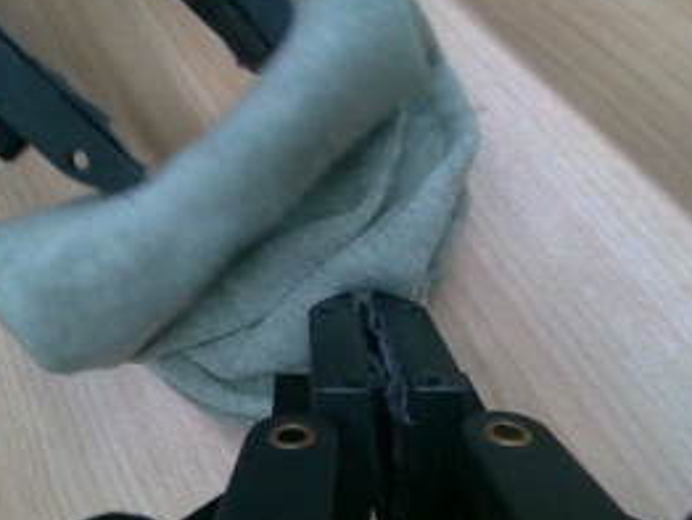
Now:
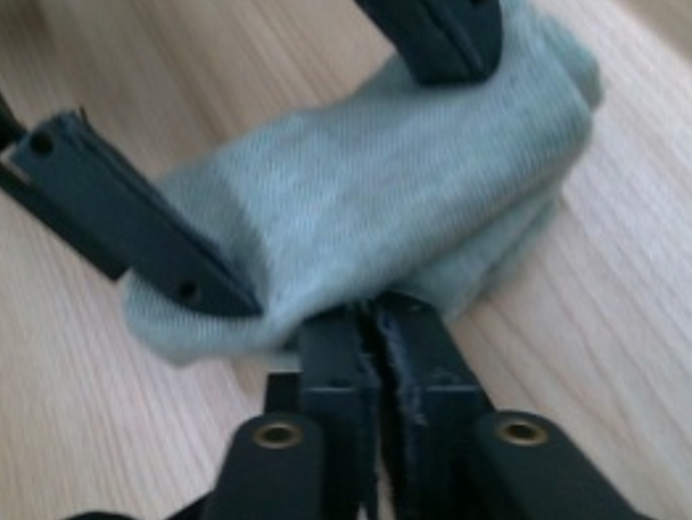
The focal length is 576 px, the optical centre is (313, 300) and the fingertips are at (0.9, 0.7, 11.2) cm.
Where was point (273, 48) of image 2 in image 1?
[190, 82]
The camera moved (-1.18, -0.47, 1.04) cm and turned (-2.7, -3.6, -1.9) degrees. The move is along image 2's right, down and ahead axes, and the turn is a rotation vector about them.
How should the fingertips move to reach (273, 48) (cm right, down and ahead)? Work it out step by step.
Same point in image 1: (190, 82)
Lens distortion: small
Without the rotation = (190, 82) rotated by (2.7, 3.6, 1.9) degrees = (233, 50)
Parallax in x = 233 - 273 = -40 px
Pixels from centre = 233 - 313 = -80 px
Depth = (focal length * move right - pixels from centre * move ahead) / parallax = (576 * (-1.18) - (-80) * 1.04) / (-40) = (-679.68 - (-83.2)) / (-40) = -596.48 / (-40) = 14.9 cm
Right of the camera = (x - centre x) * depth / focal length = (273 - 313) * 14.9 / 576 = -1.0 cm
Down from the camera = (y - centre y) * depth / focal length = (48 - 300) * 14.9 / 576 = -6.5 cm
Offset = (right, down, depth) - fingertips = (-1.0, -6.5, 14.9) - (0.9, 0.7, 11.2) = (-1.9, -7.2, 3.7) cm
Between the fingers? no
